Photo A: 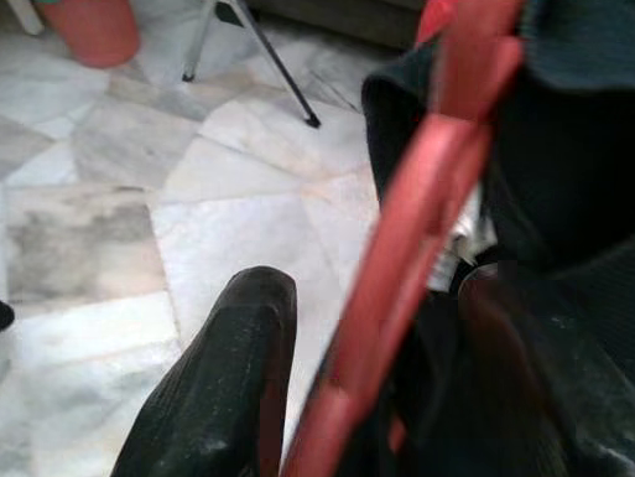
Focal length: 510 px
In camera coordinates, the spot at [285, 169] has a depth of 1197 mm.
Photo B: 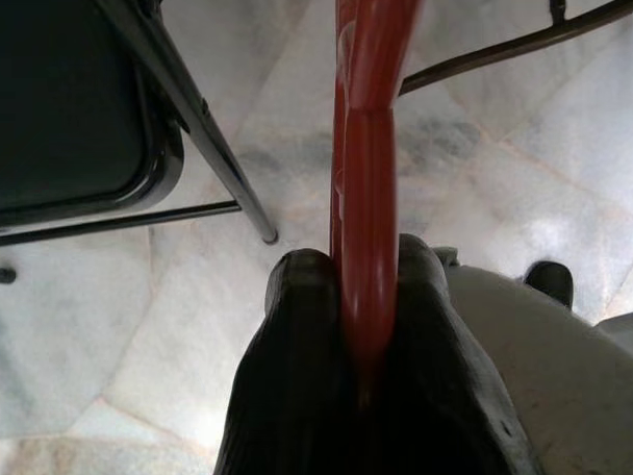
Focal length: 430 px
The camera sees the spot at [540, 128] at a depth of 616 mm.
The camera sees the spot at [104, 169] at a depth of 252 mm.
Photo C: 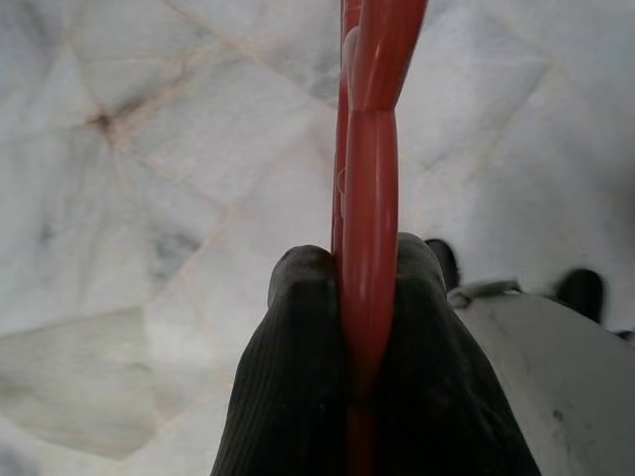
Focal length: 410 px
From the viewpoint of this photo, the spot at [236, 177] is 664 mm away.
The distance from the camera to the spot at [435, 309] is 62 mm.
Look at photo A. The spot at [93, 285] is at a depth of 1046 mm.
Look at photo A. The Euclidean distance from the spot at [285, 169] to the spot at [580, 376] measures 1156 mm.
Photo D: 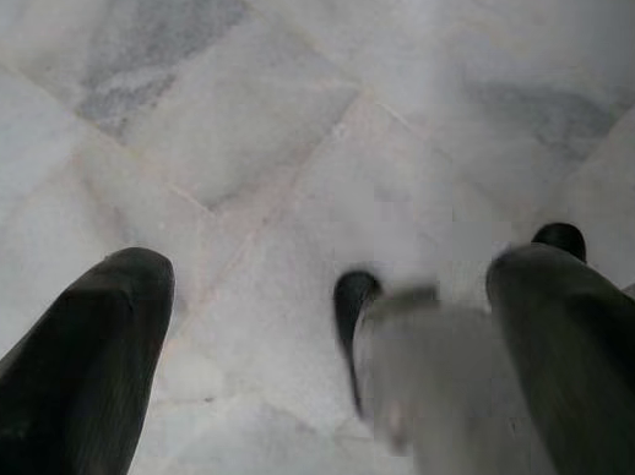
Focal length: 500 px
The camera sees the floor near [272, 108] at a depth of 635 mm.
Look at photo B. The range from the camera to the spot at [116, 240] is 649 mm.
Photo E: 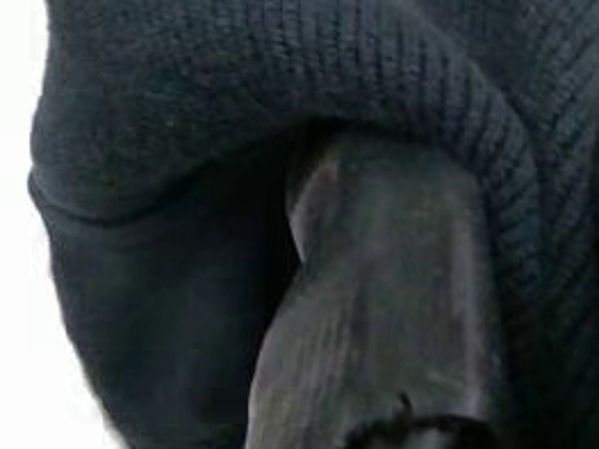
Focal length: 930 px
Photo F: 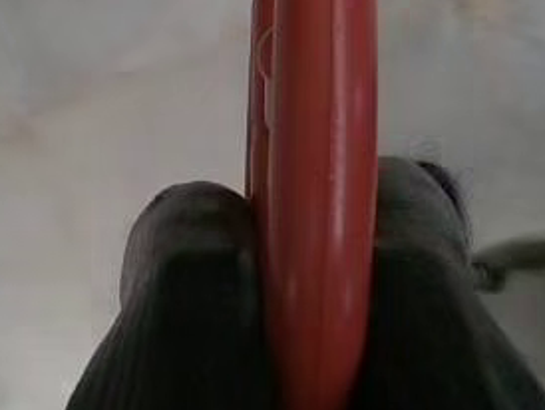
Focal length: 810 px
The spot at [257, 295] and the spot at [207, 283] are 4 mm apart.
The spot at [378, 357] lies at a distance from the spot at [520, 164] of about 608 mm.
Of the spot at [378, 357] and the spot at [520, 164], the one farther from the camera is the spot at [520, 164].
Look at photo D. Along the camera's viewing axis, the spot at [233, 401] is 639 mm out.
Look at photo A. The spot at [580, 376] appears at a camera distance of 60 mm.
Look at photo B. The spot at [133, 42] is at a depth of 226 mm.
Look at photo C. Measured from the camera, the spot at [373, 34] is 57 mm away.
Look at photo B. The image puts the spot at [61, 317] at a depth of 659 mm.
